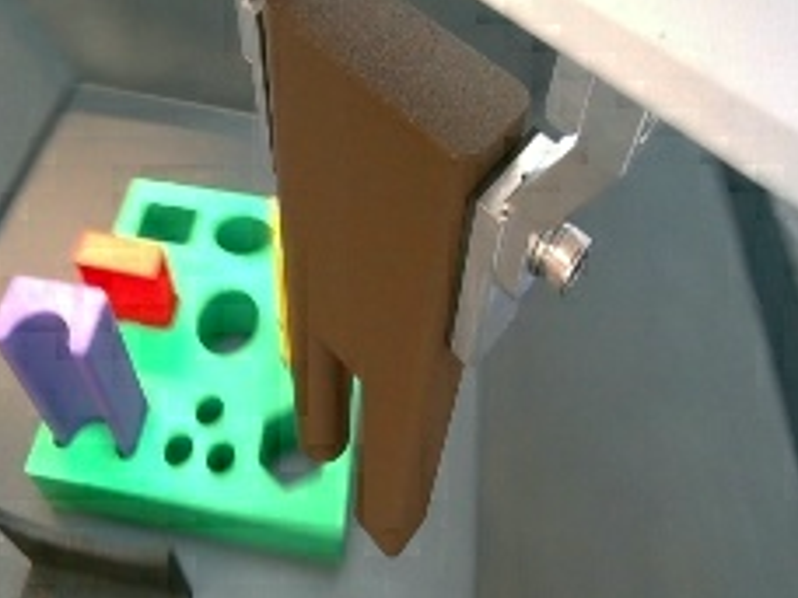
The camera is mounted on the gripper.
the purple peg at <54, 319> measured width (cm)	6.7
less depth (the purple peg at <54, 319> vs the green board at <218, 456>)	purple peg
